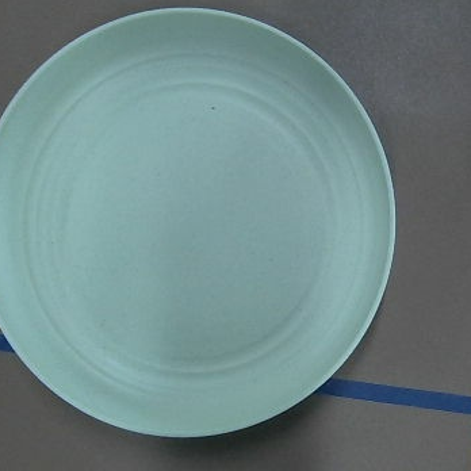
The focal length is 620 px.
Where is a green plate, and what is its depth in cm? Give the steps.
Location: (186, 210)
Edge pixels: (184, 8), (184, 435)
Apparent size = 435 - 8 = 427 px
Physical size: about 23.0 cm
Distance from the camera = focal length * physical size / apparent size = 620 * 23.0 / 427 = 33.4 cm
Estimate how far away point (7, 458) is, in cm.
37.4
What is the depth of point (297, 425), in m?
0.36
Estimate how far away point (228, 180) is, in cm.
35.8
